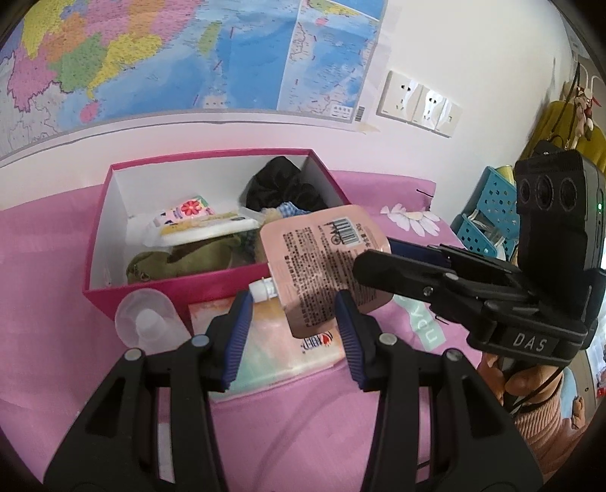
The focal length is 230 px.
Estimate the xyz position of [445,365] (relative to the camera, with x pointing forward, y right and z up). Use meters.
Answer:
(0.058, 0.052, -0.044)

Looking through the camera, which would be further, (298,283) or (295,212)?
(295,212)

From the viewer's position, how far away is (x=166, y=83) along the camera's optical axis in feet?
0.70

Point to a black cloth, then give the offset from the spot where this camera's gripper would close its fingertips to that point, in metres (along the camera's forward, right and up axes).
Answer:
[284,186], offset (0.179, -0.012, 0.104)

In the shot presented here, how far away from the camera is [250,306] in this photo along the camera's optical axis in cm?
11.2

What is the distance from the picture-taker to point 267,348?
0.558 ft

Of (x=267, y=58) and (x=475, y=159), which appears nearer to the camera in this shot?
(x=267, y=58)

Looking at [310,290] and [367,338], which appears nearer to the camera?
[367,338]

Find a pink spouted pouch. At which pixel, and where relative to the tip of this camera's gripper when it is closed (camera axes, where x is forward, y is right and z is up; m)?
[326, 265], offset (-0.004, 0.018, 0.019)

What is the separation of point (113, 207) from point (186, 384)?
0.859 feet

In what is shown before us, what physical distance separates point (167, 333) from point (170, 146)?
0.27 meters

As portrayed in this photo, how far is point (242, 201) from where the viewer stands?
13.64 inches

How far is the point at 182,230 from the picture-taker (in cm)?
21.4

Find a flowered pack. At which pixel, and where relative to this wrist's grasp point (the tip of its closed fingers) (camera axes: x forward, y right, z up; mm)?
[189, 210], offset (152, -136, 70)

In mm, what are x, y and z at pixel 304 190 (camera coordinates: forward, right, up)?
(308, 15, 64)

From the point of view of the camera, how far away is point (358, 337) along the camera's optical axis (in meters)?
0.08

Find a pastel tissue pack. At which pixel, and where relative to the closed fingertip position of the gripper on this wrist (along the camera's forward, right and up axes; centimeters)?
(273, 352), offset (3.9, -1.6, -5.7)

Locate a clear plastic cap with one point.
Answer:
(148,322)

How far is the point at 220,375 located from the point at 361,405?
20.5cm

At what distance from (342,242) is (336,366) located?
16.3cm

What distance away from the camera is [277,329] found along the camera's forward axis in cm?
18.4

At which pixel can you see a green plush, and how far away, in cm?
[178, 261], 20.4 cm

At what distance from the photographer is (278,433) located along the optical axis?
0.16 meters
